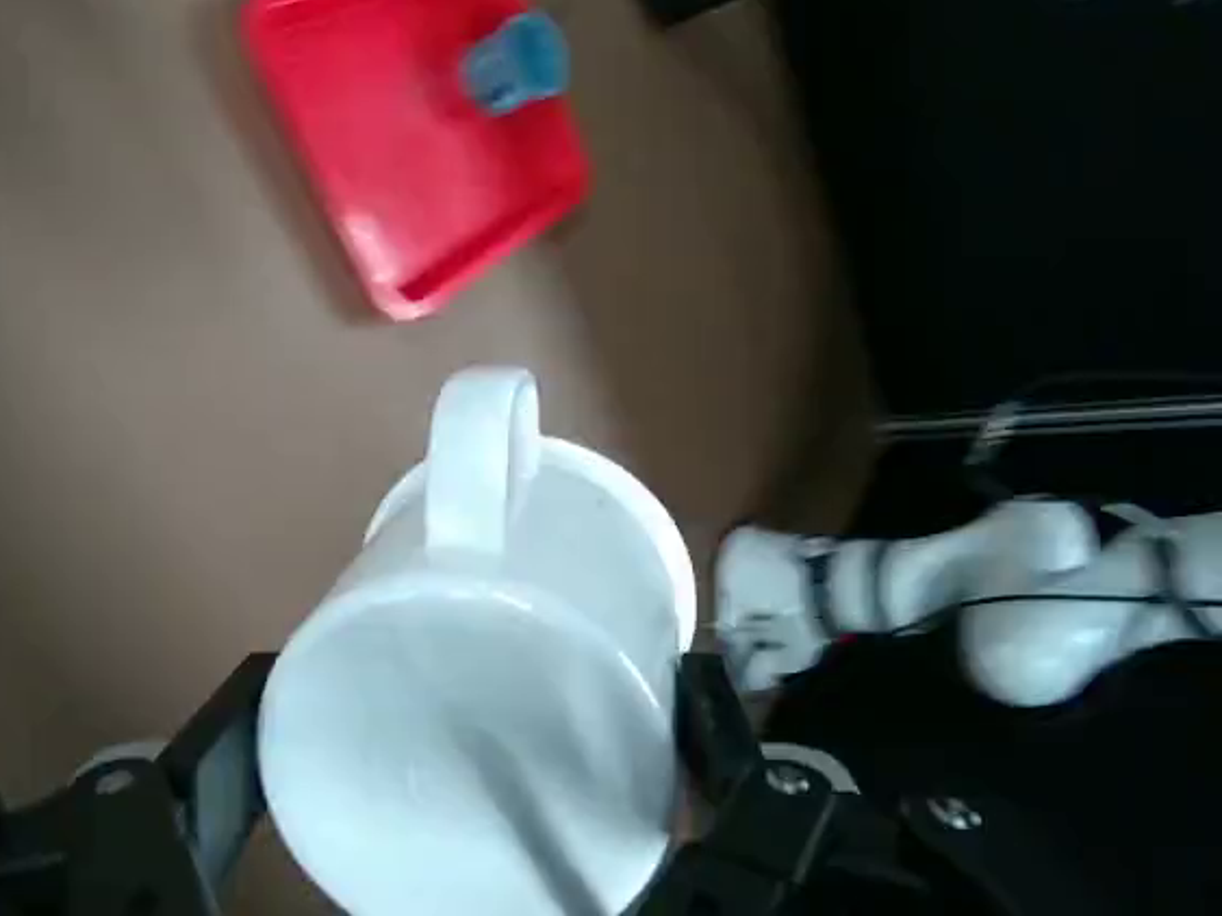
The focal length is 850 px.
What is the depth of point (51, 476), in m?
0.486
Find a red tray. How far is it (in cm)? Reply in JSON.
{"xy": [433, 187], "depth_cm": 73.9}
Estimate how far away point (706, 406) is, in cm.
106.2
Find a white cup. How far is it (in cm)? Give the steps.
Location: (467, 752)
Edge pixels: (301, 628), (674, 666)
Apparent size = √((674 − 301)² + (666 − 628)²) = 375 px
Actual size ≈ 5.7 cm
Depth = focal length × actual size ÷ apparent size = 850 × 5.7 ÷ 375 = 12.9 cm
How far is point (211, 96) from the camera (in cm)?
58.2
